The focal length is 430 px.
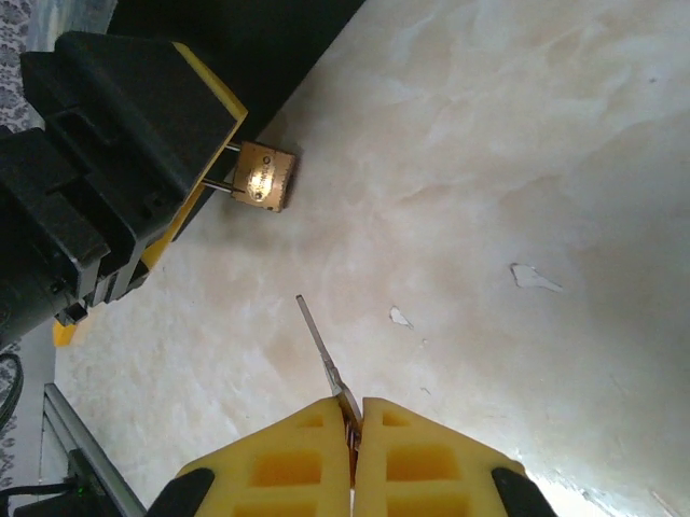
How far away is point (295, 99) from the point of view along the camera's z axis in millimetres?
214

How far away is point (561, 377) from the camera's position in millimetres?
120

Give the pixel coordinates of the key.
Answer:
(321, 350)

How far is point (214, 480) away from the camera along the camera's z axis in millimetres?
62

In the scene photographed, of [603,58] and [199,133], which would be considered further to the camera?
[199,133]

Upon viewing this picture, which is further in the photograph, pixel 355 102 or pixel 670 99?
pixel 355 102

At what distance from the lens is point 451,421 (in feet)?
0.473

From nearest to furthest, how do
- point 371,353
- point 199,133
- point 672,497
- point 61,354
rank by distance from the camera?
point 672,497
point 199,133
point 371,353
point 61,354

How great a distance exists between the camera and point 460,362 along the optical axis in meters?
0.142

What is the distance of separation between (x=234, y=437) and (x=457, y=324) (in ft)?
0.542

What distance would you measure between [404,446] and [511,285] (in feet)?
0.251

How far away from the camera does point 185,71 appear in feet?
0.501

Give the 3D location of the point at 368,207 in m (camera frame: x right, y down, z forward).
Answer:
(0.010, -0.023, 0.176)

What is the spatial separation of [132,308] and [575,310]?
0.368 m

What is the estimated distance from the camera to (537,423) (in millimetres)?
124

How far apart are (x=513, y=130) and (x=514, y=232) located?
0.032 meters

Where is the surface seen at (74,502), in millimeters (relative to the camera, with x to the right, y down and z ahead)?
(-259, 230, 402)

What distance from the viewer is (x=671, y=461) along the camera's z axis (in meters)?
0.101
